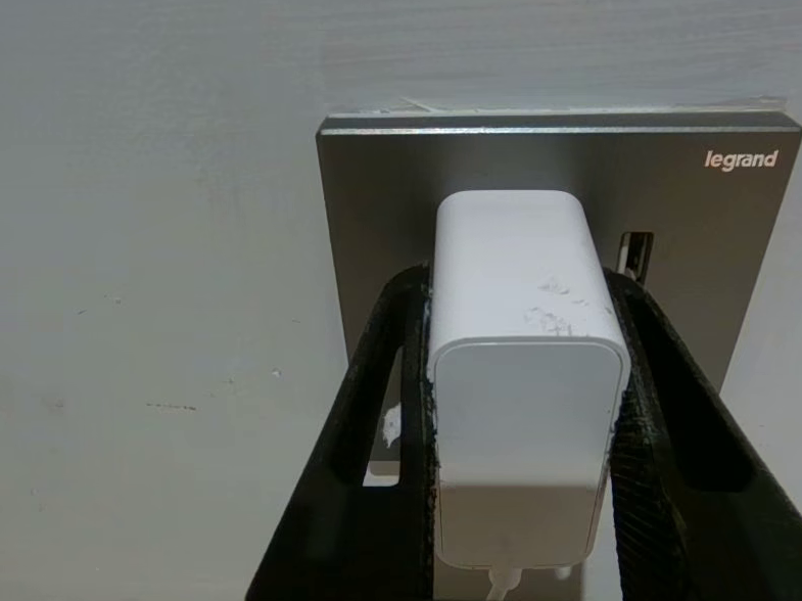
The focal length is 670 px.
How long is the white adapter please? Answer in cm. 7.2 cm
